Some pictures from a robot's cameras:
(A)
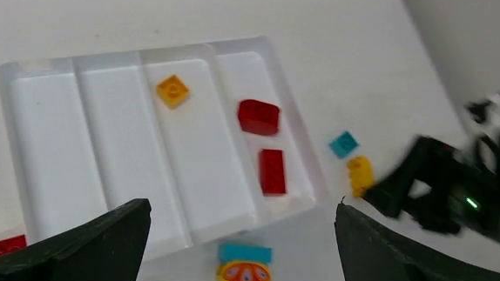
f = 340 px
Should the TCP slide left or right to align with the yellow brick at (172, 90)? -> Left.
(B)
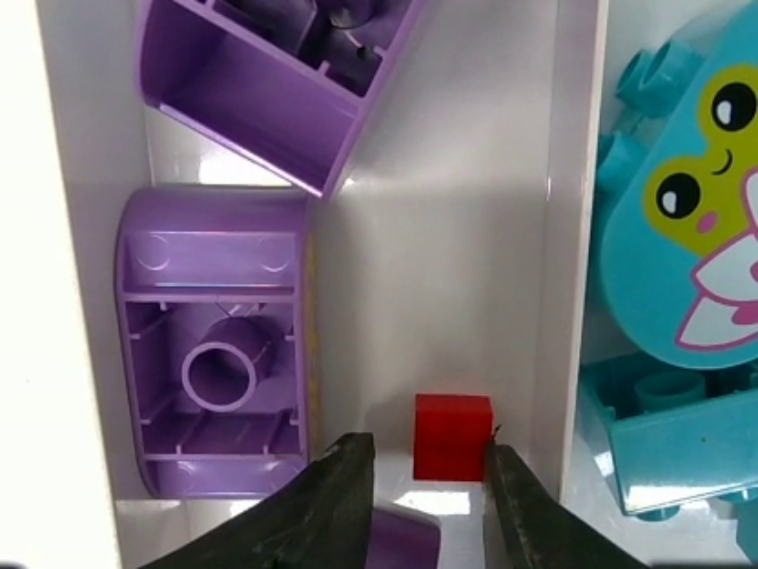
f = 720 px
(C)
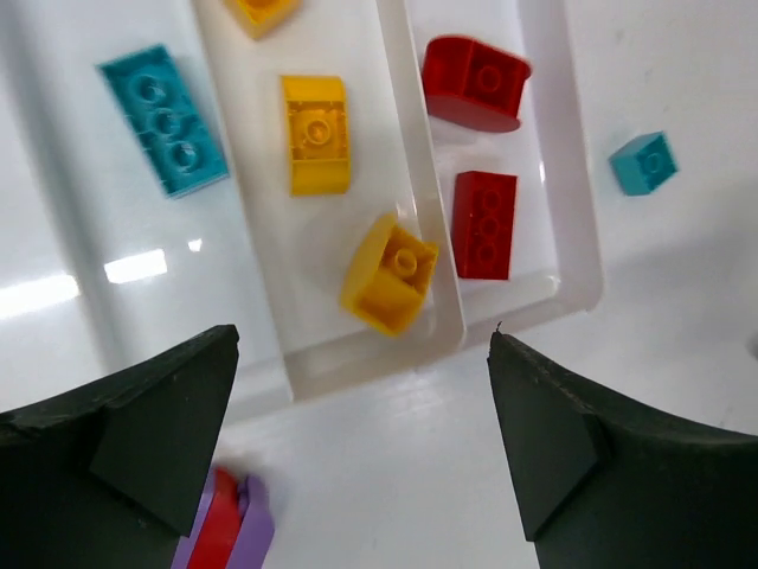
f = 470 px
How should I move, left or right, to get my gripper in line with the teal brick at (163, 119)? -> Left.
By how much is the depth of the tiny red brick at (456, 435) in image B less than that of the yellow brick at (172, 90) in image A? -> 31.4 centimeters.
